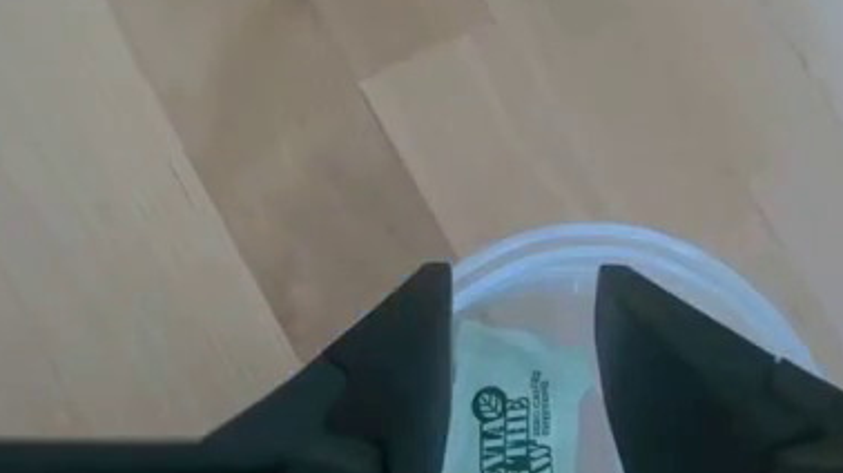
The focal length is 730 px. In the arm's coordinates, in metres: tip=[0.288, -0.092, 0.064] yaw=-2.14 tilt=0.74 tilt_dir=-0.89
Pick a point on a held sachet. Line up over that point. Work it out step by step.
Held sachet: pixel (514, 442)
Spot straight below the gripper: (415, 366)
Gap right in the picture ≈ 0.025 m
Gap up in the picture ≈ -0.017 m
Picture right, in the arm's axes = (cos(yaw), sin(yaw)) = (cos(-2.14), sin(-2.14)) = (-0.539, -0.842)
Picture up, in the arm's axes = (-sin(yaw), cos(yaw)) = (0.842, -0.539)
Move = gap right × picture right + gap up × picture up = 0.025 × (-0.539, -0.842) + (-0.017) × (0.842, -0.539) = (-0.028, -0.012) m
New position = tip + move = (0.288, -0.092) + (-0.028, -0.012) = (0.260, -0.104) m
Length of the move = √((-0.028)² + (-0.012)²) = 0.030 m
Lined up before the move (within 0.02 m)? 0.030 ≥ 0.02, so no
